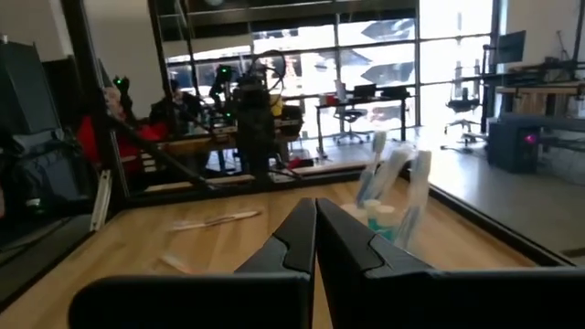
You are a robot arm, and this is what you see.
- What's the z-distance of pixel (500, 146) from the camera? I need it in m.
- approximately 3.0 meters
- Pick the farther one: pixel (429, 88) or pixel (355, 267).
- pixel (429, 88)
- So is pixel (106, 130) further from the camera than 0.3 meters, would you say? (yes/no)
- yes
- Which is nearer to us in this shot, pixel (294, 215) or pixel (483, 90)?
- pixel (294, 215)
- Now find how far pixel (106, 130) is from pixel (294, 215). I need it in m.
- approximately 0.8 meters
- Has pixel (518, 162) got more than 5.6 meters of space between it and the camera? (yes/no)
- no
